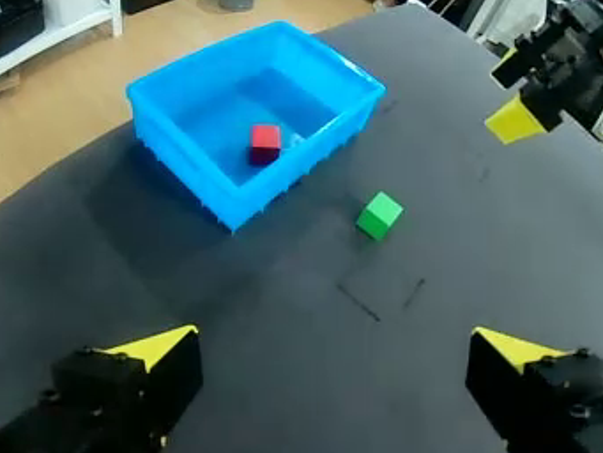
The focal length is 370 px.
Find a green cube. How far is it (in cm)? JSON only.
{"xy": [379, 214], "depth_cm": 35.3}
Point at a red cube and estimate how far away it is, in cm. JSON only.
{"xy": [267, 140], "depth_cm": 36.0}
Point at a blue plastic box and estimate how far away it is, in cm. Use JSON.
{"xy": [183, 145], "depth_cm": 28.4}
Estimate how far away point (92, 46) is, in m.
1.400
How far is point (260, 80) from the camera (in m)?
0.454
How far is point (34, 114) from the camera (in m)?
1.117
